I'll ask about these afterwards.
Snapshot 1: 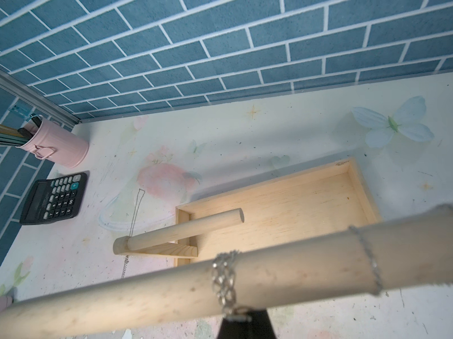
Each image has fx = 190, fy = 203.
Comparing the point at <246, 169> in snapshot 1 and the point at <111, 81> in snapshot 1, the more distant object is the point at <111, 81> in snapshot 1.
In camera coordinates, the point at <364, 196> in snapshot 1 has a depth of 0.255 metres.
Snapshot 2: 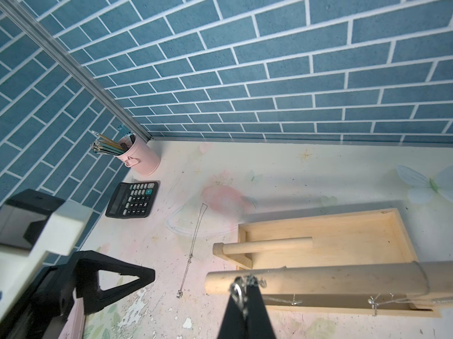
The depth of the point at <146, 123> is 0.812 metres.
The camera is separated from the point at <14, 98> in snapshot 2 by 0.568 metres.
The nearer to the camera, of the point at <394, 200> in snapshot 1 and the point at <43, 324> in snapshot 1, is the point at <43, 324> in snapshot 1.
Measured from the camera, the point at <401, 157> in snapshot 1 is 0.275 metres away.
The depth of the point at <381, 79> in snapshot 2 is 0.339 metres.
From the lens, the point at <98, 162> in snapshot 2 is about 0.751 metres away.
